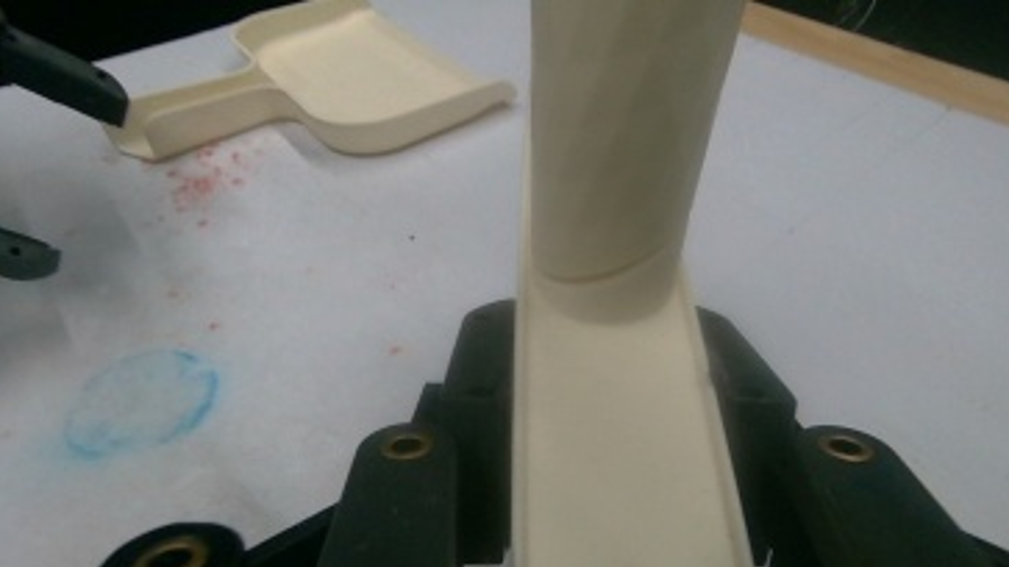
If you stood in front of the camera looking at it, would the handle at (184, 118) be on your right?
yes

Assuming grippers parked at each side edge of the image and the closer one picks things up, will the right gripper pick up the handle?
no

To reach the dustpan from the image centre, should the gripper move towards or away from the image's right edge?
away from

